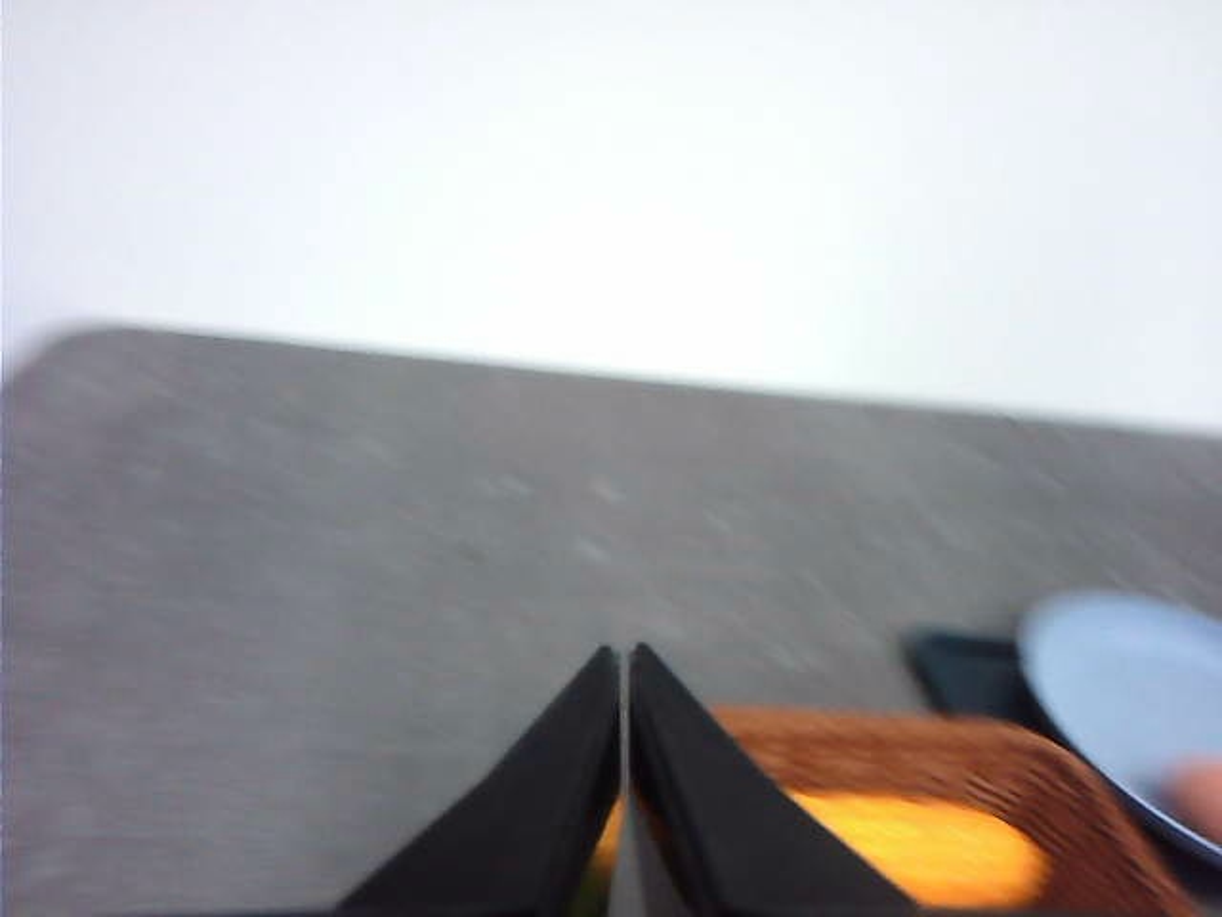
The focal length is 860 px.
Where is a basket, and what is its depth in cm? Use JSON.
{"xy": [990, 765], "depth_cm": 39.9}
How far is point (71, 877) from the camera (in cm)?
33.7
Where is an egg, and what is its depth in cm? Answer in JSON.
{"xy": [1194, 788], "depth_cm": 42.5}
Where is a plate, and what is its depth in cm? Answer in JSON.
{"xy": [1121, 667], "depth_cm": 55.1}
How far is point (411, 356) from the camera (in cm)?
77.9
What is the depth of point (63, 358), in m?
0.680
